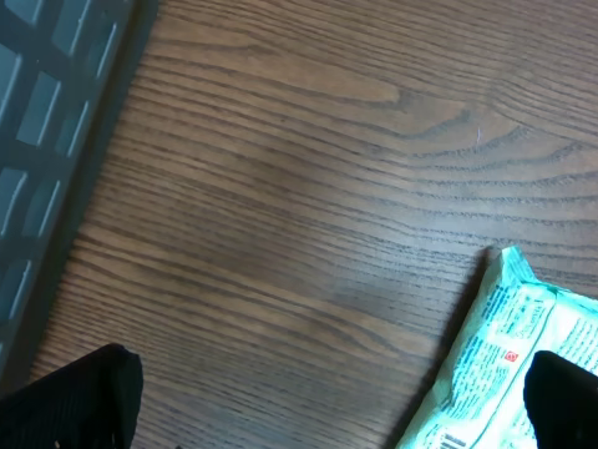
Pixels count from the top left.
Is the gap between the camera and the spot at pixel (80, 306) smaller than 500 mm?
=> Yes.
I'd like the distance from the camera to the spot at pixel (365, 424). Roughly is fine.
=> From the lens, the spot at pixel (365, 424) is about 207 mm away.
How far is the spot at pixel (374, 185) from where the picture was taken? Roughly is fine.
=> Along the camera's viewing axis, the spot at pixel (374, 185) is 214 mm out.
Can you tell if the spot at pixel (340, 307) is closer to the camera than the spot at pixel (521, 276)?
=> No.
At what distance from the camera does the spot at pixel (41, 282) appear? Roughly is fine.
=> In camera coordinates, the spot at pixel (41, 282) has a depth of 201 mm.
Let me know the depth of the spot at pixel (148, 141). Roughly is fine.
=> From the viewpoint of this photo, the spot at pixel (148, 141) is 227 mm away.
